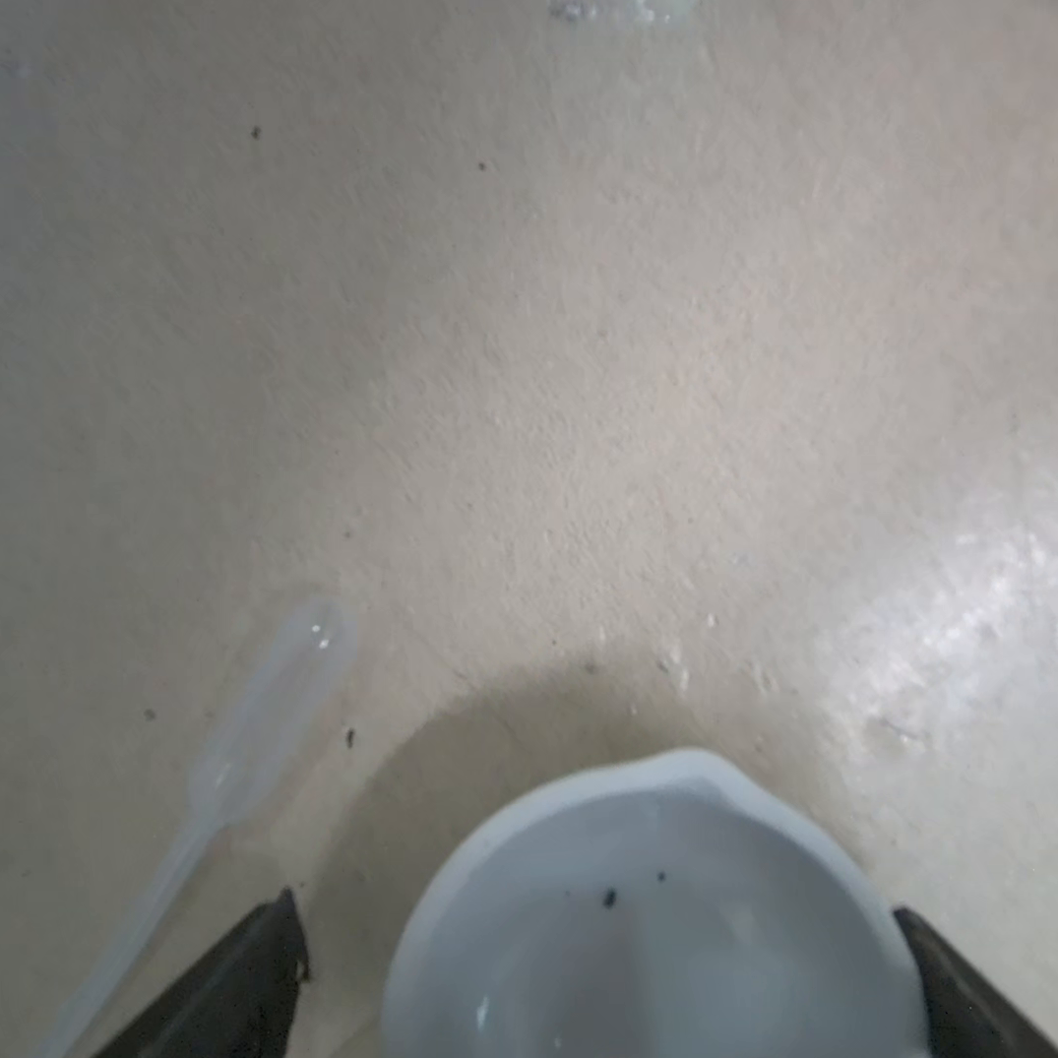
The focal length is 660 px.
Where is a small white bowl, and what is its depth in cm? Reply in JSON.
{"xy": [653, 981], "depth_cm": 9.7}
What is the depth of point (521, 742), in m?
0.100
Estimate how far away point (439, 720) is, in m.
0.100
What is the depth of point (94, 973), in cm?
10.4
